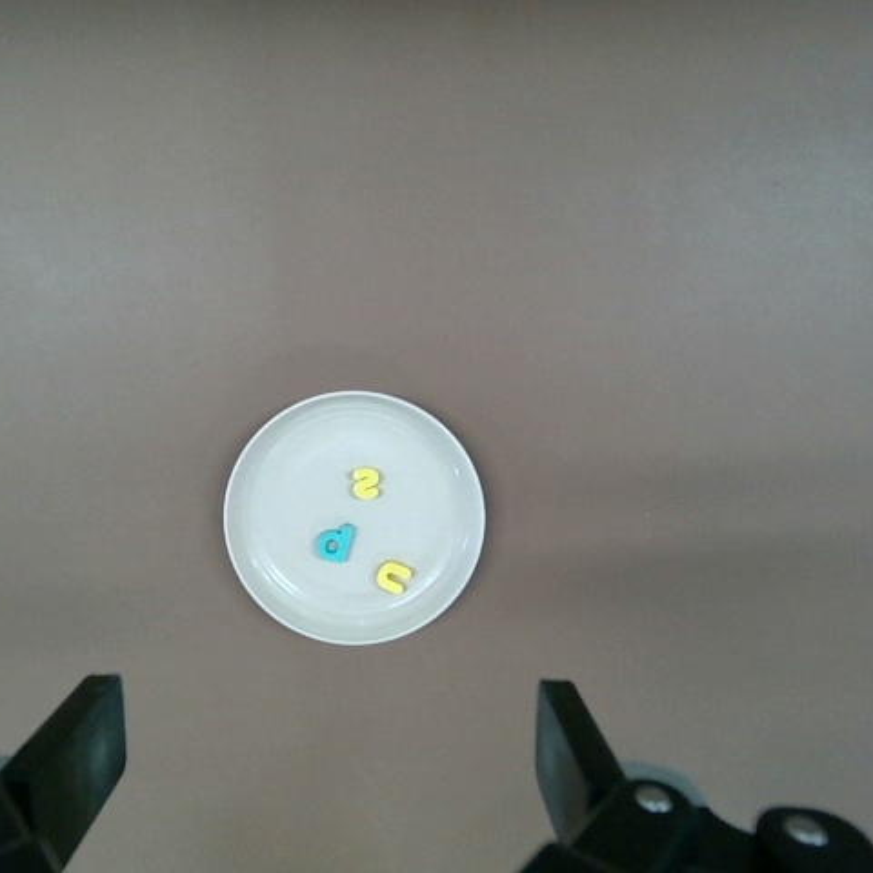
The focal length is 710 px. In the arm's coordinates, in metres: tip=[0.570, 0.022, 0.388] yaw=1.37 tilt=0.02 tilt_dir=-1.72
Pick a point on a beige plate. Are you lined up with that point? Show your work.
Beige plate: pixel (280, 582)
Spot straight below the gripper: (374, 459)
Gap right in the image: about -0.076 m
Gap up in the image: about -0.098 m
Image right, in the arm's axes = (cos(yaw), sin(yaw)) = (cos(1.37), sin(1.37)) = (0.199, 0.980)
Image up, in the arm's axes = (-sin(yaw), cos(yaw)) = (-0.980, 0.199)
Move = gap right * image right + gap up * image up = -0.076 * (0.199, 0.980) + (-0.098) * (-0.980, 0.199) = (0.081, -0.094) m
Target = tip + move = (0.570, 0.022) + (0.081, -0.094) = (0.651, -0.072) m
Length of the move = sqrt(0.081^2 + (-0.094)^2) = 0.124 m
Lined up (within 0.02 m)? 0.124 >= 0.02, so no
